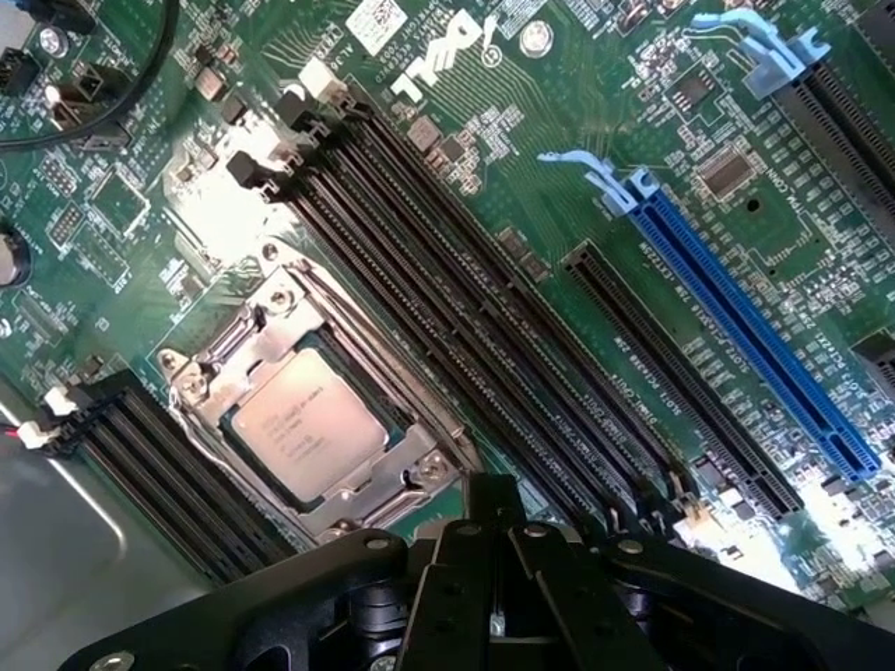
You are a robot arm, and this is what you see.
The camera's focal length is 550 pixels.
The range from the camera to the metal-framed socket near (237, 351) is seven inches.
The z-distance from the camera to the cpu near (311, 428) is seven inches.
